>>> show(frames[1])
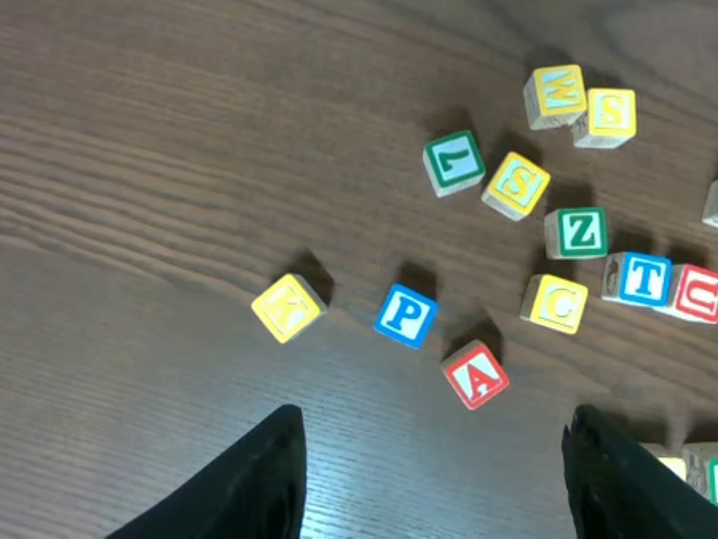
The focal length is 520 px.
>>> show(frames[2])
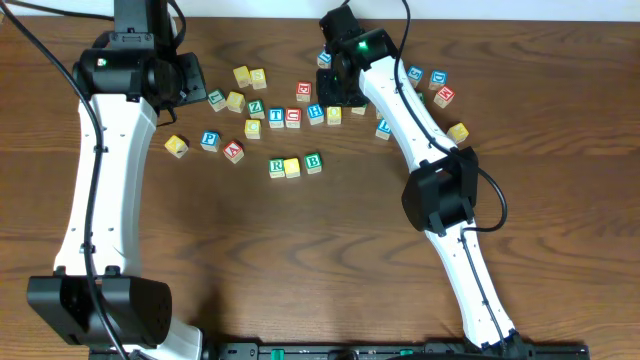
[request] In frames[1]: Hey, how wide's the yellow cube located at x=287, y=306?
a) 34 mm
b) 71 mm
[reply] a)
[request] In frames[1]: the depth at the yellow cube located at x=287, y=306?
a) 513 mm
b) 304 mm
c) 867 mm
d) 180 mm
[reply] b)
